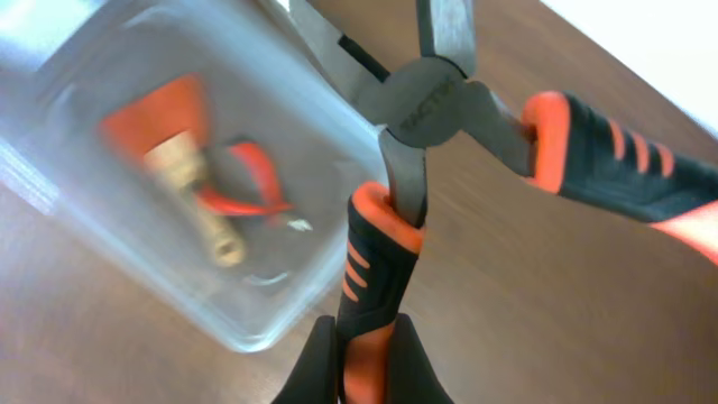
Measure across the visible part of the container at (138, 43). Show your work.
Actual size: about 27.8 cm
Opposite edges: (106, 256), (274, 25)
Size in pixels = sqrt((274 - 106)^2 + (256 - 25)^2) = 286 px
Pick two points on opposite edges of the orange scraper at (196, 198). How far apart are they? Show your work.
Actual size: about 18.3 cm
Opposite edges: (145, 95), (230, 265)
Size in pixels = sqrt((230 - 145)^2 + (265 - 95)^2) = 190 px
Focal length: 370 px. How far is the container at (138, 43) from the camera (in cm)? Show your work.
Distance = focal length * actual size / size in pixels = 370 * 27.8 / 286 = 36.0 cm
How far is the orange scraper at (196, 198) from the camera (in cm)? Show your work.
Distance = focal length * actual size / size in pixels = 370 * 18.3 / 190 = 35.6 cm
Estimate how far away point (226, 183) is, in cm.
35.4
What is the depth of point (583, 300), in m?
0.378
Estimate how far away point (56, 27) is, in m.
0.349
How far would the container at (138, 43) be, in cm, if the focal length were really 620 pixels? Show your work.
Distance = focal length * actual size / size in pixels = 620 * 27.8 / 286 = 60.3 cm
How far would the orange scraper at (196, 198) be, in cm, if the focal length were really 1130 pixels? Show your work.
Distance = focal length * actual size / size in pixels = 1130 * 18.3 / 190 = 108.8 cm
